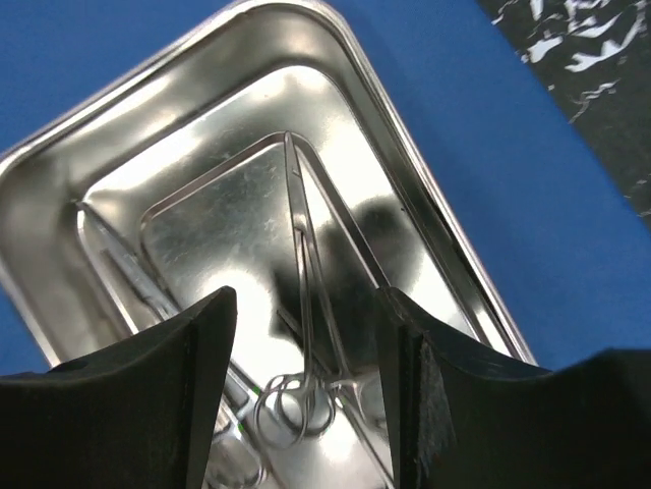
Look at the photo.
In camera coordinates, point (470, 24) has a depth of 17 cm.
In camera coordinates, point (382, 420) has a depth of 19 cm.
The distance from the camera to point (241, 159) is 18 cm.
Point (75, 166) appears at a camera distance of 17 cm.
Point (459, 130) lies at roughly 17 cm from the camera.
